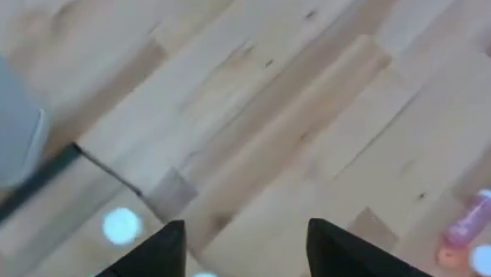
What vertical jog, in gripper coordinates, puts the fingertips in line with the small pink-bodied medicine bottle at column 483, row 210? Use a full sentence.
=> For the arm to point straight at the small pink-bodied medicine bottle at column 483, row 210, its up/down shift in the end effector's frame is 10.7 cm down.
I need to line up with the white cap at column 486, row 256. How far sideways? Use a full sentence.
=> Taken left-right from the claw, the white cap at column 486, row 256 is located 22.6 cm to the right.
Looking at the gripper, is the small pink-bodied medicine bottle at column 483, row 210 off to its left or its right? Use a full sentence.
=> With respect to the fingers, the small pink-bodied medicine bottle at column 483, row 210 is located on the right.
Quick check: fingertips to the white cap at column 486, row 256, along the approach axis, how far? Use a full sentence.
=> Only counting the approach direction, the white cap at column 486, row 256 is forward of the fingertip plane by 17.8 cm.
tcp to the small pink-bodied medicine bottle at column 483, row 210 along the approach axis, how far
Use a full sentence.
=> The approach depth from the fingertips to the small pink-bodied medicine bottle at column 483, row 210 is about 23.9 cm.
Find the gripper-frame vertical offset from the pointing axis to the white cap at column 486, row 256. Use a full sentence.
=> Measured in the wrist cam image, the white cap at column 486, row 256's vertical distance from the end effector's aim line is 12.2 cm down.
